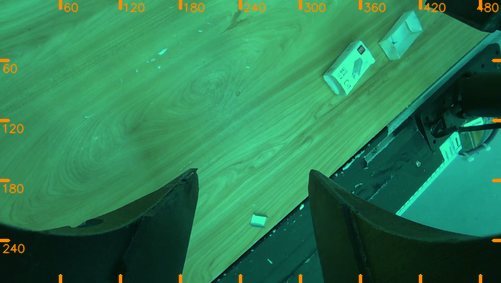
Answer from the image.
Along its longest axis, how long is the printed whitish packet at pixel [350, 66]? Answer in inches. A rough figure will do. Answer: 2
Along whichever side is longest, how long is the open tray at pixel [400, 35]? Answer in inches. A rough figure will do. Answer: 2
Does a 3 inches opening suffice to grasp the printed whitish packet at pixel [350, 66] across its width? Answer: yes
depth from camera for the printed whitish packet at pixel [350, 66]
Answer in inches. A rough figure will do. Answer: 11
